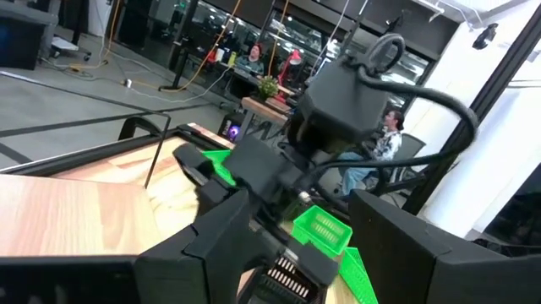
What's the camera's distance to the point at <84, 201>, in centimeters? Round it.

38cm, roughly.

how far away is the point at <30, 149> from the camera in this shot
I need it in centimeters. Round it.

Looks like 172cm.

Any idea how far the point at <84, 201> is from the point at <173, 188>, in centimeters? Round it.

I'd say 21cm.

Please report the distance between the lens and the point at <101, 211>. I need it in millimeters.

Depth: 382mm.

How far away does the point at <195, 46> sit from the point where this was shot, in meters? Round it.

That's 3.73m.

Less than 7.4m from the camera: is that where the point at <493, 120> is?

Yes.

